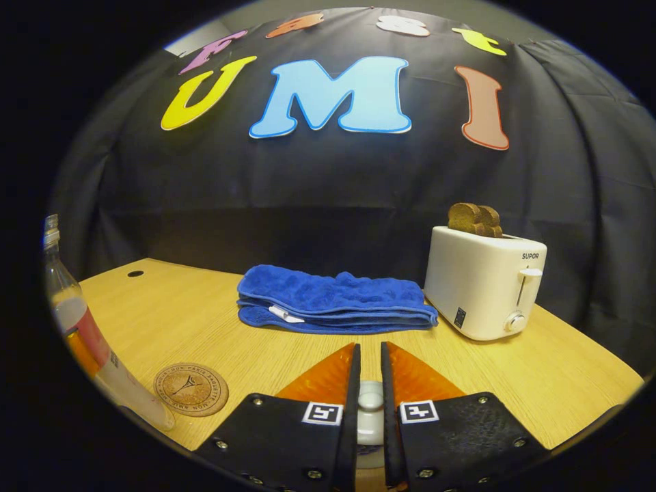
Along the camera's viewing axis, the spot at x=462, y=173 is 39.8 cm out.
In this photo, of the teapot lid knob at pixel x=371, y=396 and the spot at x=279, y=105, the more distant one is the spot at x=279, y=105.
The distance from the camera to the spot at x=331, y=167 comes out to 42.1 cm.
Along the camera's viewing axis, the spot at x=364, y=330 is 28.7 cm out.
